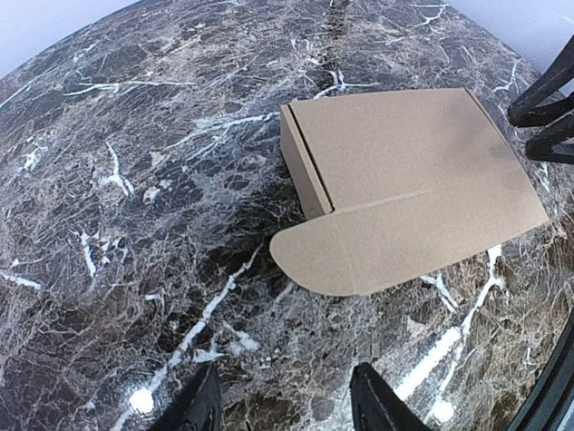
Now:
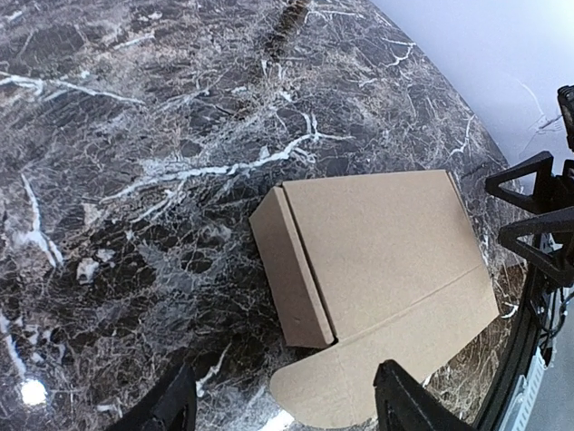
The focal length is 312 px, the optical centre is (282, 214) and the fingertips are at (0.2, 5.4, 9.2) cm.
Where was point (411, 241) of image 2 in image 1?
[419, 139]
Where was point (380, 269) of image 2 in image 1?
[382, 157]
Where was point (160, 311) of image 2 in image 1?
[205, 219]
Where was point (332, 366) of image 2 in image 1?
[329, 231]
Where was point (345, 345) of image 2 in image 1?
[342, 213]
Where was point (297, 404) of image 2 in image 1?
[296, 265]
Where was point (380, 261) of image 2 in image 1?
[382, 152]
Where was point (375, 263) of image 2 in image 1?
[377, 153]
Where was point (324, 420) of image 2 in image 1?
[323, 285]
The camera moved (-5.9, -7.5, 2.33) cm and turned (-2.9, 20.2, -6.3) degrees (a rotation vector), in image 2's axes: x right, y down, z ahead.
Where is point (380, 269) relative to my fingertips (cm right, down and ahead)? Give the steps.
In image 1: (382, 157)
Lens distortion: small
Corrected for the turn = (382, 157) rotated by (2.9, -20.2, 6.3) degrees = (276, 149)
Parallax in y = 149 - 269 = -120 px
Pixels from centre = 149 - 214 = -65 px
Depth = (focal length · move down - pixels from centre · move ahead) / parallax = (312 · (-7.5) - (-65) · 2.33) / (-120) = (-2340 - (-151.45)) / (-120) = -2188.55 / (-120) = 18.2 cm
Right of the camera ≈ 6.0 cm
Down from the camera ≈ 3.3 cm
Offset = (right, down, depth) - fingertips = (6.0, 3.3, 18.2) - (0.2, 5.4, 9.2) = (5.8, -2.1, 9.0) cm
Between the fingers? no
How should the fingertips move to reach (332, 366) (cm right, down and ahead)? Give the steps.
In image 1: (329, 231)
Lens distortion: too large to triangulate
Depth ≈ 14.1 cm
Right of the camera ≈ 2.5 cm
Down from the camera ≈ 7.5 cm
Offset = (right, down, depth) - fingertips = (2.5, 7.5, 14.1) - (0.2, 5.4, 9.2) = (2.3, 2.1, 4.9) cm
Between the fingers? no
